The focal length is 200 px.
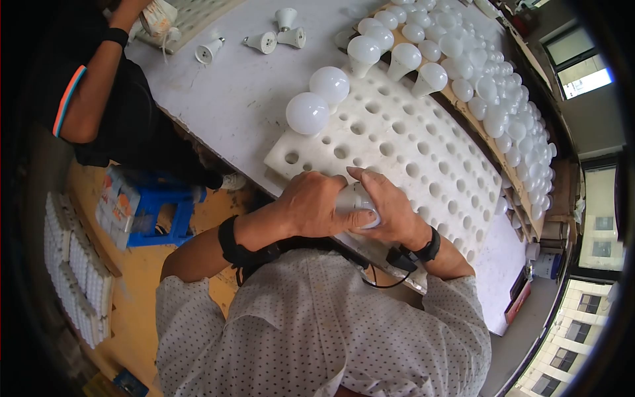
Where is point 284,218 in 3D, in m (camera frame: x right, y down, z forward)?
(-0.045, 0.028, 0.241)

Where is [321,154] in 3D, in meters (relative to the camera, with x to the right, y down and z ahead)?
(-0.001, -0.071, 0.354)

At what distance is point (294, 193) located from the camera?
0.831 ft

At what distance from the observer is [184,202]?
0.85 m

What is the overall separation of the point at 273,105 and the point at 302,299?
0.40 m

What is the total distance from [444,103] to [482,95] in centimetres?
12.4

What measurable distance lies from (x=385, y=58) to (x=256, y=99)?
12.97 inches

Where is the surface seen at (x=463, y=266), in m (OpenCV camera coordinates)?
(0.275, 0.138, 0.308)

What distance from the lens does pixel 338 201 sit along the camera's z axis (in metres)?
0.26

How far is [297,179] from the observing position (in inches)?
10.46

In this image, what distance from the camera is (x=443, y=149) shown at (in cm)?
40.4

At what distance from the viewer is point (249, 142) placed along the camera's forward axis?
40.8 centimetres

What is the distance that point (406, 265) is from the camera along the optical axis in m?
0.34

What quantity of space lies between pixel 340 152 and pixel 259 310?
1.036ft

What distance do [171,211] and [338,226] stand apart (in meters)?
1.22

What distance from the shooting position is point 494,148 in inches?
16.07

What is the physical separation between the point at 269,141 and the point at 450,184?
0.42m

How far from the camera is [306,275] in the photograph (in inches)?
12.37
